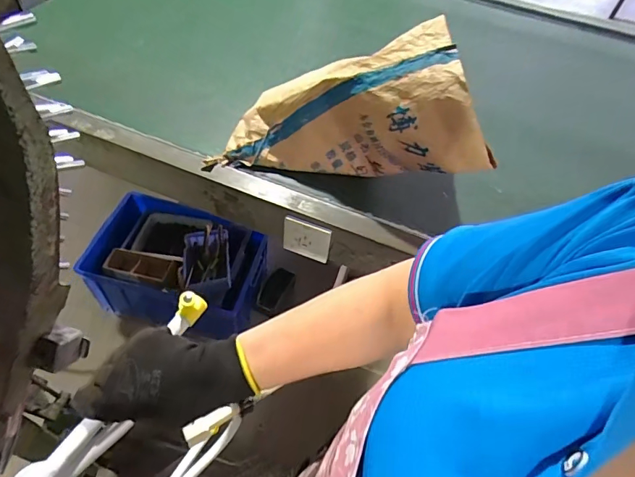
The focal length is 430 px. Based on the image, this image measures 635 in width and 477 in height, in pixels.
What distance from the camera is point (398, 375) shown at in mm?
249

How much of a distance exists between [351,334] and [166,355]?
0.167 m

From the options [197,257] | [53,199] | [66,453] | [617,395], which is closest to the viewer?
[617,395]

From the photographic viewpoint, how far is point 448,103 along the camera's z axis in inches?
25.75

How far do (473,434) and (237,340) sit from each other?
0.247 metres

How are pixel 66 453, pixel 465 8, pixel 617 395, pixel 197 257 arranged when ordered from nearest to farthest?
1. pixel 617 395
2. pixel 66 453
3. pixel 465 8
4. pixel 197 257

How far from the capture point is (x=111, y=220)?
4.777 feet

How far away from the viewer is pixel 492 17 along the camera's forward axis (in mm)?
1128

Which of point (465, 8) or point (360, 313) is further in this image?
point (465, 8)

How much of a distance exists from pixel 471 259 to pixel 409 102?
435 mm

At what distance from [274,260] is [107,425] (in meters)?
1.312

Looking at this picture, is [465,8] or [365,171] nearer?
[365,171]

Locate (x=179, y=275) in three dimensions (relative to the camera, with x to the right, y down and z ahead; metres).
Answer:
(-0.447, 0.120, 1.395)

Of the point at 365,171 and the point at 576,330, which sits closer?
the point at 576,330

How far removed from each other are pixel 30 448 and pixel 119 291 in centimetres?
70.4

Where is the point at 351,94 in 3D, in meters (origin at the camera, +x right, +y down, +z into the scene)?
(0.058, -0.247, 0.747)

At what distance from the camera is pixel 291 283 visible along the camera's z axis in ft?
5.810

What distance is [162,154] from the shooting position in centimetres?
82.2

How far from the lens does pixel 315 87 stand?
776 millimetres

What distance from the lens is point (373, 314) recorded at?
1.267 feet

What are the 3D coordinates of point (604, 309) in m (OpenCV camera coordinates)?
(0.132, 0.032, 0.203)

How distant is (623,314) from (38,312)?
0.283 metres

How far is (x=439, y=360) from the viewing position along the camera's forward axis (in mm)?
240
